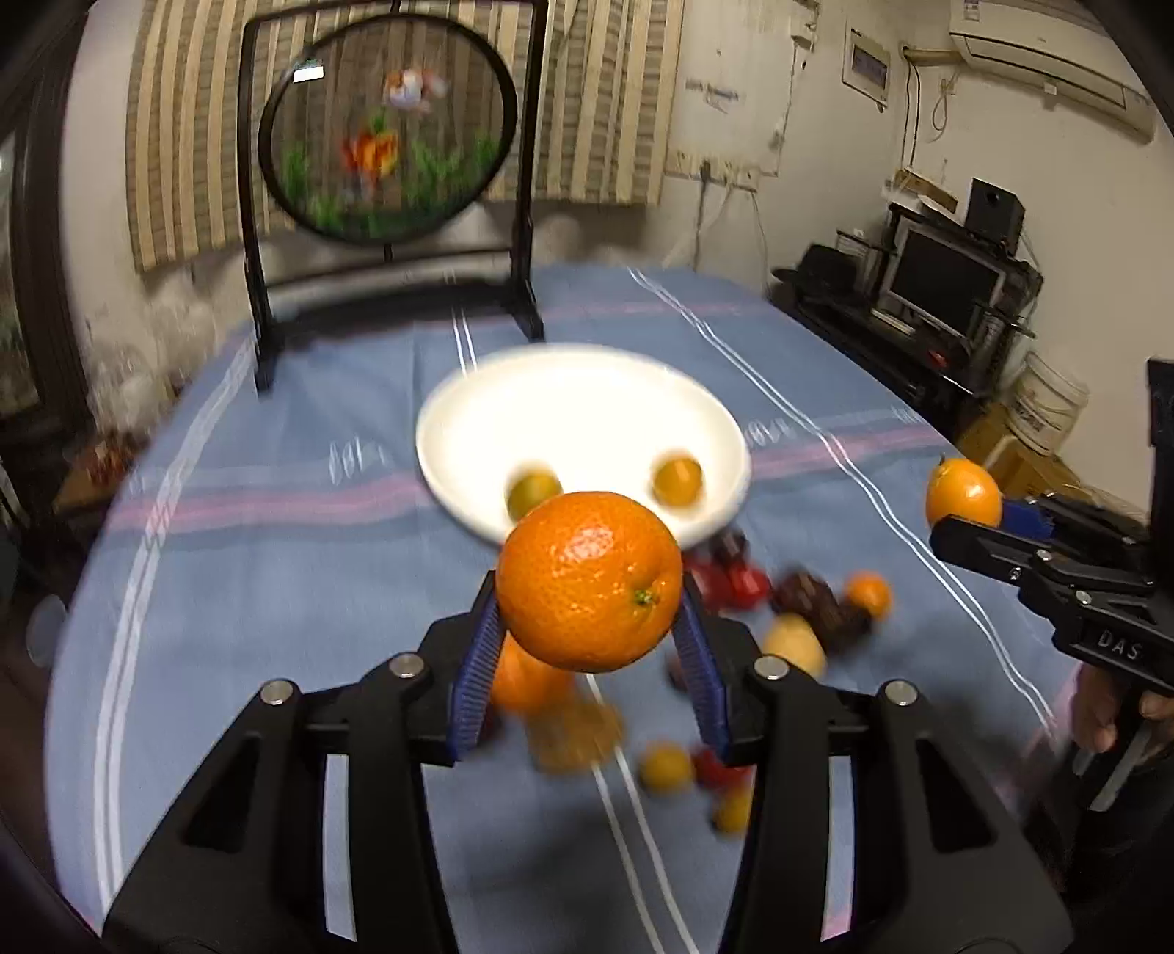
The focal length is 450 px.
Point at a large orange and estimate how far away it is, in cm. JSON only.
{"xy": [588, 571], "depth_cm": 9.3}
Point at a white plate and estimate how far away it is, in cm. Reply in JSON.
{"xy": [596, 415], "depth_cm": 40.3}
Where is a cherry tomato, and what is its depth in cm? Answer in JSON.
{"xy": [752, 588], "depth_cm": 25.1}
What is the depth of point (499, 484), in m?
0.326
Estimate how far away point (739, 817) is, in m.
0.148
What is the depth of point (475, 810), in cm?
16.0
